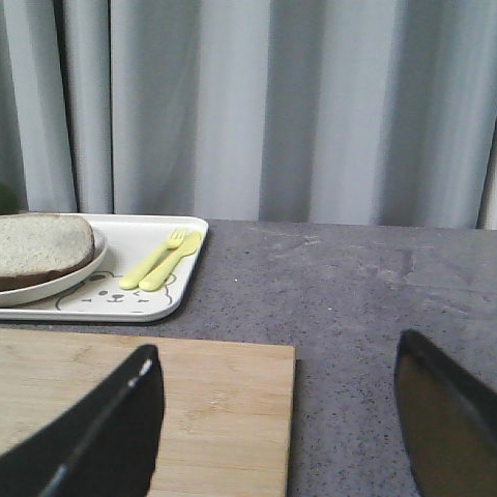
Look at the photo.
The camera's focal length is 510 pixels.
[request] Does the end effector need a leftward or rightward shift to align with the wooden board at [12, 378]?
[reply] Left
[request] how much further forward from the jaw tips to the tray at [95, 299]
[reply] ~36.8 cm
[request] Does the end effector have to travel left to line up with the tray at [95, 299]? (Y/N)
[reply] Y
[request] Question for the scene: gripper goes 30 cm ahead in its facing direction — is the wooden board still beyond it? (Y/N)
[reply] N
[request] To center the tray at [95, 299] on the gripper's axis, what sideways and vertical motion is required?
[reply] Left 18.7 cm, down 17.3 cm
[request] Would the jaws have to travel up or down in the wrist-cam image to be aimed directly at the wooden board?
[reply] Down
